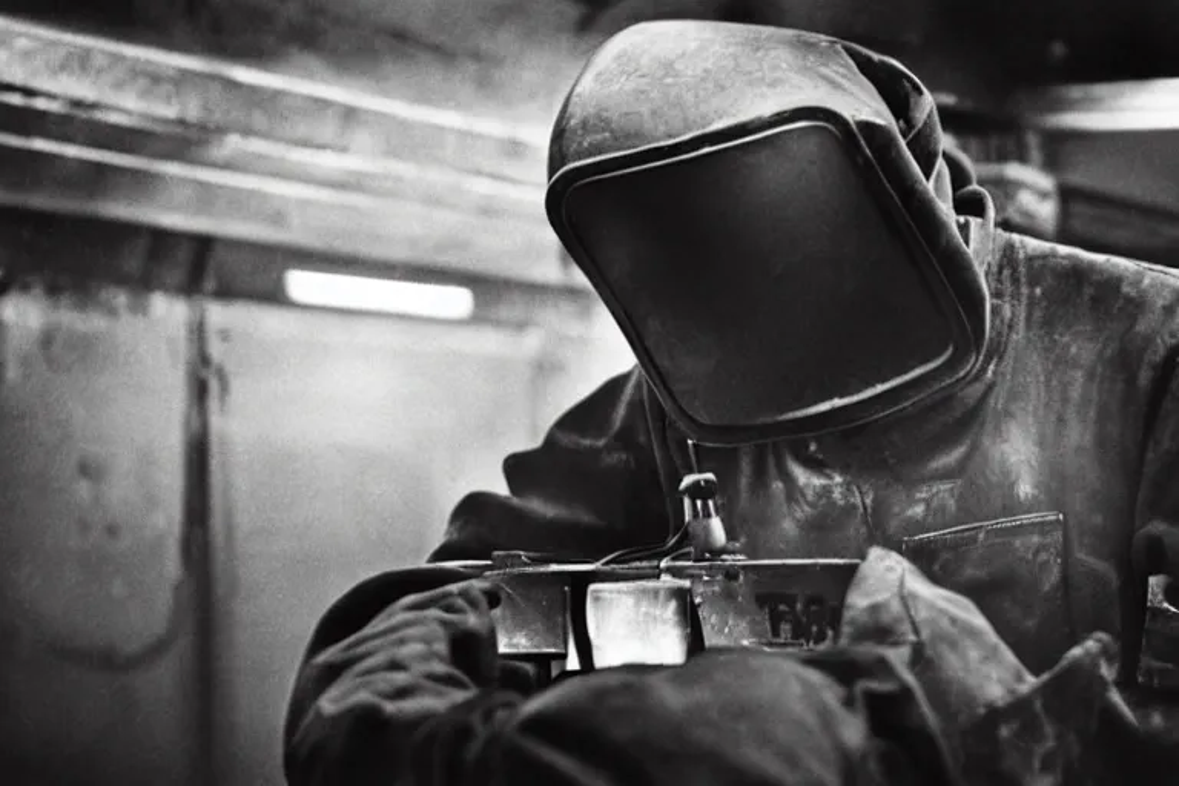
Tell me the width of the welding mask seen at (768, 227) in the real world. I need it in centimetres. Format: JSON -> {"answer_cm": 24}
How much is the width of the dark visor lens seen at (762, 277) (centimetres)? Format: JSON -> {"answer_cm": 20}
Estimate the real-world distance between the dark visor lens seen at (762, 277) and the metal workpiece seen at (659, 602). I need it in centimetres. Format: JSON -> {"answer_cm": 25}
